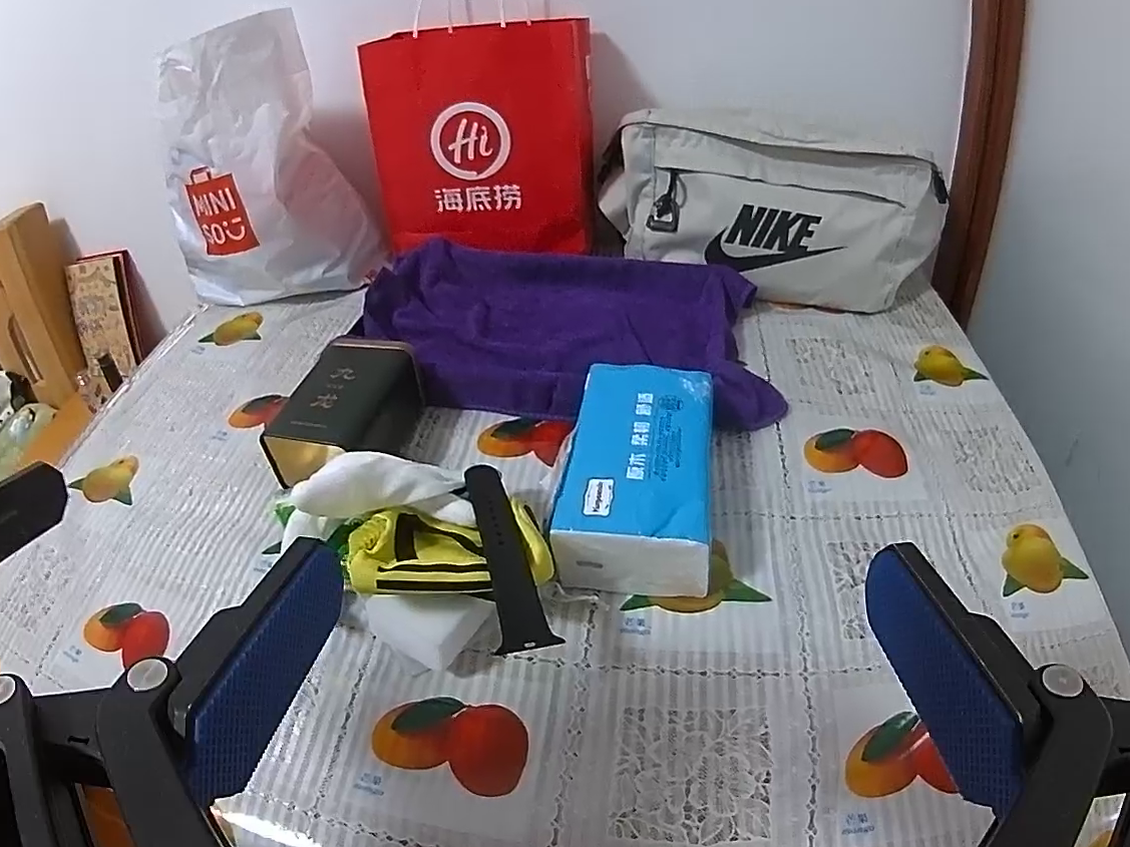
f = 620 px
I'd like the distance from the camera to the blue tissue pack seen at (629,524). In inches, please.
~12.8 inches
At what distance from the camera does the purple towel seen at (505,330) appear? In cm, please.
~58.4 centimetres
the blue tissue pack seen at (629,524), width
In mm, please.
~87 millimetres
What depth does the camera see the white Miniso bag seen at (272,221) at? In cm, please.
~56.4 centimetres
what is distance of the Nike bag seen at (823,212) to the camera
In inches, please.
~22.7 inches
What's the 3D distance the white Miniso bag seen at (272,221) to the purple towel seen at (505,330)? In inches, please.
~11.0 inches
